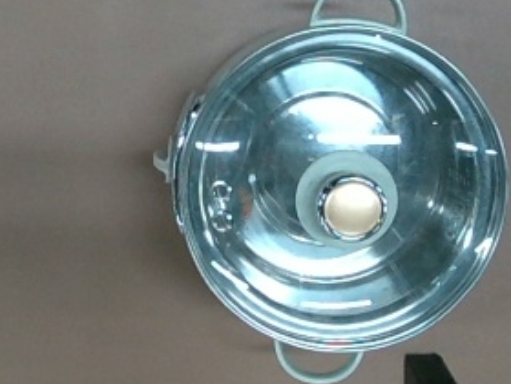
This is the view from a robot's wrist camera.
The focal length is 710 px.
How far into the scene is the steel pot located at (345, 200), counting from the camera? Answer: It's about 466 mm away.
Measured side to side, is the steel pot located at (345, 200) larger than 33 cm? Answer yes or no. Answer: no
